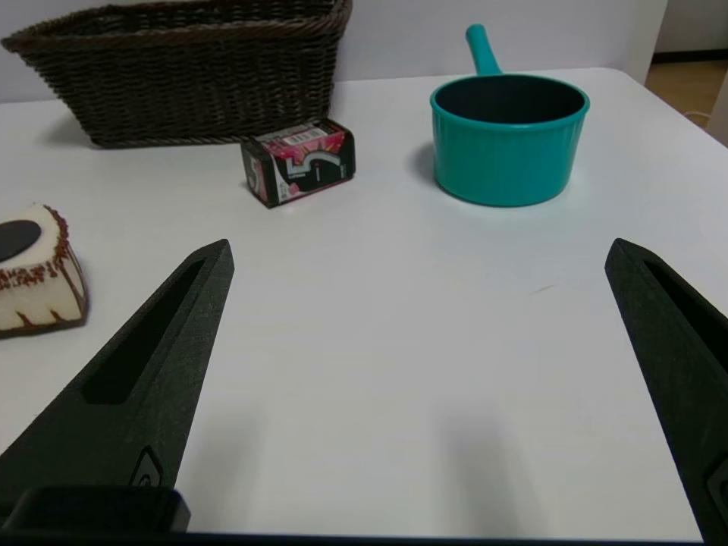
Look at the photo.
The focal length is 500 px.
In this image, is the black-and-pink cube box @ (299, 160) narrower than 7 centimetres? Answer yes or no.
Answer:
Yes.
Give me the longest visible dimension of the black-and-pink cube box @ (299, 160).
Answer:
8.4 centimetres.
